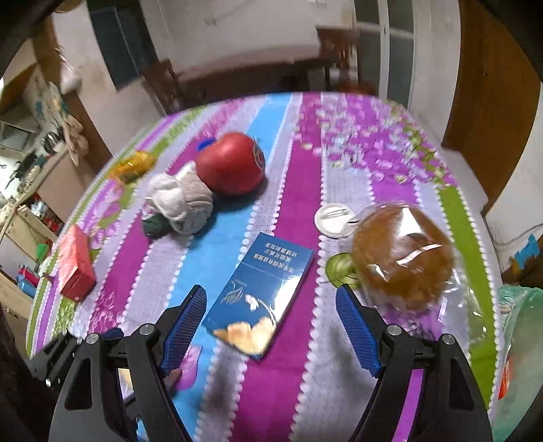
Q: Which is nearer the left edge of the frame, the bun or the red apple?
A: the red apple
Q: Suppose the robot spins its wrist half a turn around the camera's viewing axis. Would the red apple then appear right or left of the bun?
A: right
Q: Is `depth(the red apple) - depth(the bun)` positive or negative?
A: positive
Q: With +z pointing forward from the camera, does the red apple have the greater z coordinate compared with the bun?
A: yes
